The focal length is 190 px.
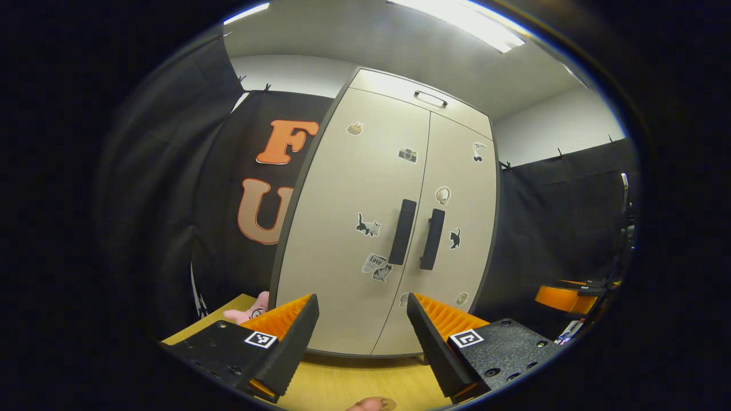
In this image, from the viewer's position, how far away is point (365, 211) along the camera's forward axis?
14.99 inches

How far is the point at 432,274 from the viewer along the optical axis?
15.34 inches

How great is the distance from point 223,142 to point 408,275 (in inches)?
39.25

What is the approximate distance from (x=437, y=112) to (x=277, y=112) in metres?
0.814

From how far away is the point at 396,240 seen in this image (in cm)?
35.5

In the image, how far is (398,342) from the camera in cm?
36.0

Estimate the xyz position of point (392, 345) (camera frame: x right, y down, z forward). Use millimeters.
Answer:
(78, 420, 357)

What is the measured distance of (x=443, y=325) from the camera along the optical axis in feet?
0.284

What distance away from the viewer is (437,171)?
42.4 centimetres

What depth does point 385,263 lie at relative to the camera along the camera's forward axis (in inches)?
14.79

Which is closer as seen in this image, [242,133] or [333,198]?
[333,198]

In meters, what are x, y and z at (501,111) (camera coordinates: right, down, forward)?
(1.407, -1.125, 1.212)

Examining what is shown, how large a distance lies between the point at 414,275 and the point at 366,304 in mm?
132

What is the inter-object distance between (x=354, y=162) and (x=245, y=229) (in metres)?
0.643

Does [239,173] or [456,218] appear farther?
[239,173]

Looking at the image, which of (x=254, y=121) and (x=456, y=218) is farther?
(x=254, y=121)

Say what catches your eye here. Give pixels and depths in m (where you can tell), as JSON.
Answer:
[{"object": "cabinet", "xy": [382, 228], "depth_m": 0.383}, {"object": "wooden table", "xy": [365, 383]}]

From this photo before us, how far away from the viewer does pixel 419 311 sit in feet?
0.367
